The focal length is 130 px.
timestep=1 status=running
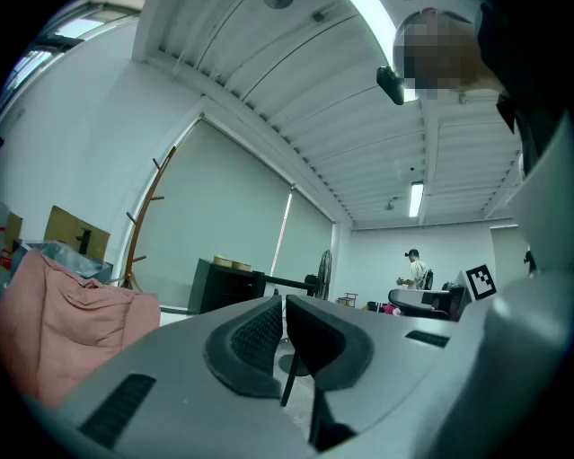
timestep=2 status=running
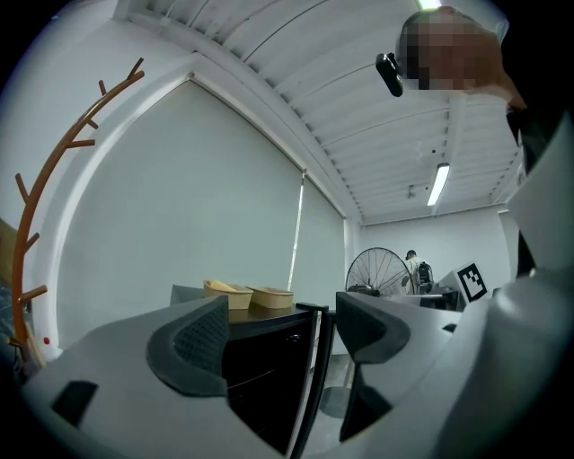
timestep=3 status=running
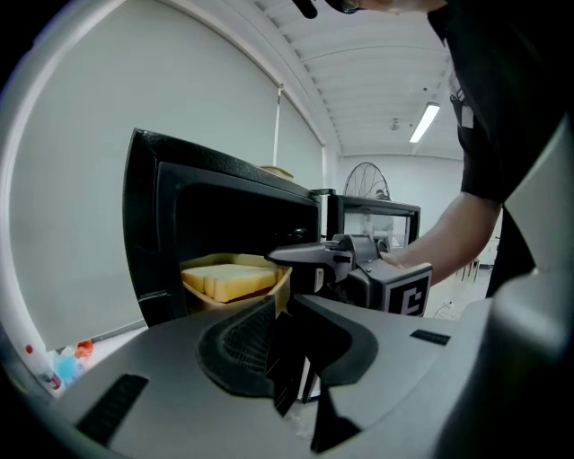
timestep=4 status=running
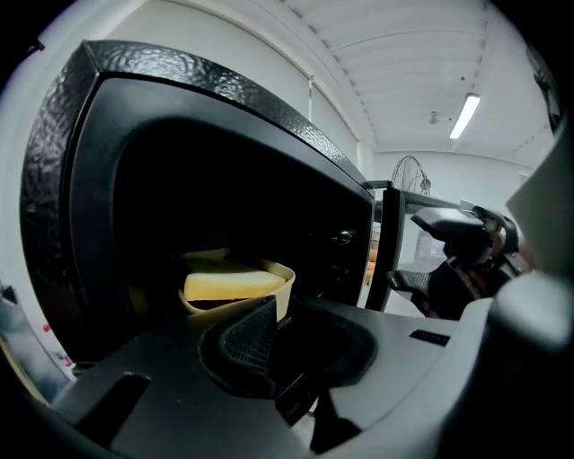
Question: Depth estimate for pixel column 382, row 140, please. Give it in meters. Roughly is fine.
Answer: 2.5

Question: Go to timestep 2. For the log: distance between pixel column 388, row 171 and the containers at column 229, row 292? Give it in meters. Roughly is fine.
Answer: 2.7

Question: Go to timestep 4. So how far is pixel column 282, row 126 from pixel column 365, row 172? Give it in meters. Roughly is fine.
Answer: 2.9

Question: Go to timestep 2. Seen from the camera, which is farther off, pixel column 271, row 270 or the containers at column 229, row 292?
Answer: pixel column 271, row 270

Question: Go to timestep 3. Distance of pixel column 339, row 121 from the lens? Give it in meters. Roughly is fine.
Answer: 2.1

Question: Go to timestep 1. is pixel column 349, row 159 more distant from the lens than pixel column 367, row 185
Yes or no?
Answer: no

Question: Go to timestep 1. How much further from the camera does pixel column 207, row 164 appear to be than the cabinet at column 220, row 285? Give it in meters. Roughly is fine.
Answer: 0.5

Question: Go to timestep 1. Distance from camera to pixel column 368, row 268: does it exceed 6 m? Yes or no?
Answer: no

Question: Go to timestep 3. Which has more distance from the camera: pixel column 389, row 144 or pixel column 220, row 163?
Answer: pixel column 389, row 144

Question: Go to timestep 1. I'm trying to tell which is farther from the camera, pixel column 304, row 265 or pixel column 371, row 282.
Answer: pixel column 371, row 282

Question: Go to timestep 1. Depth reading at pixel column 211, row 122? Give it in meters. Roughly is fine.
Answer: 1.2

